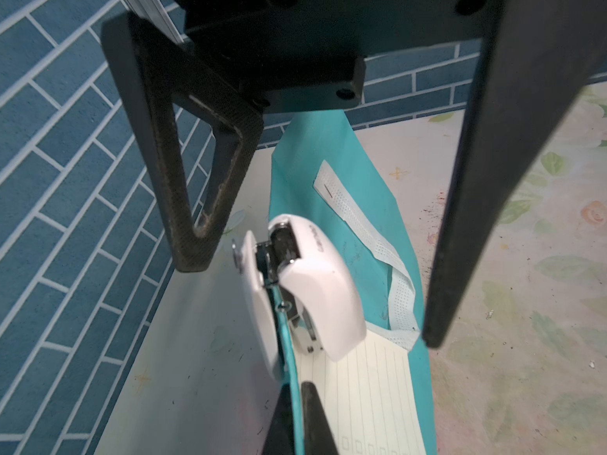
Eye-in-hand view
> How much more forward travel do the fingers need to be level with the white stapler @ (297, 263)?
0.009 m
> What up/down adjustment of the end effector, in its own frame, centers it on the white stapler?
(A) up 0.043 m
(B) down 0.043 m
(A)
